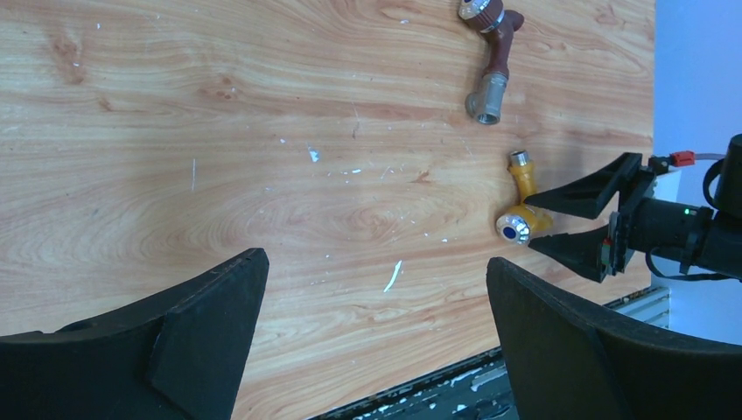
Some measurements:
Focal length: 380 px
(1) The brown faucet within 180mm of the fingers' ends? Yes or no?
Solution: No.
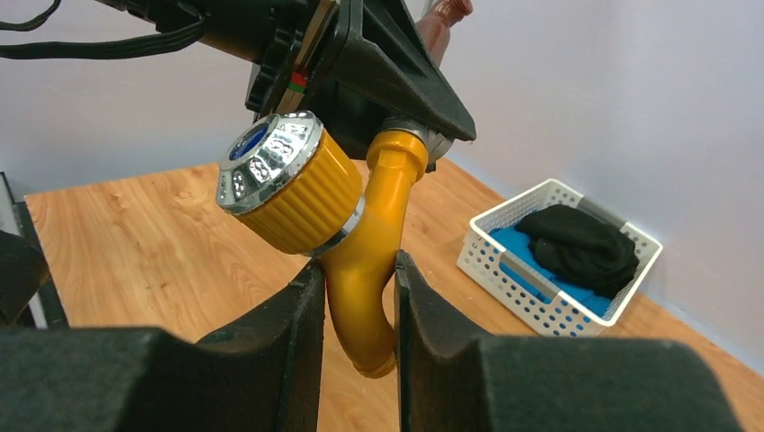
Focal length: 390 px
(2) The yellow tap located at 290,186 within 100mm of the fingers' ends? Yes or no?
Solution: Yes.
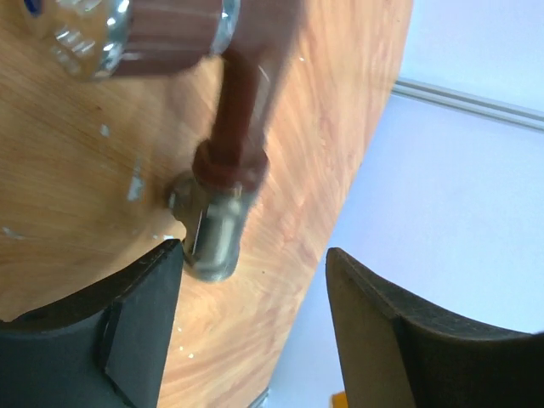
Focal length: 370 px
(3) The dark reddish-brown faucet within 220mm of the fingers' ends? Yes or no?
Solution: Yes.
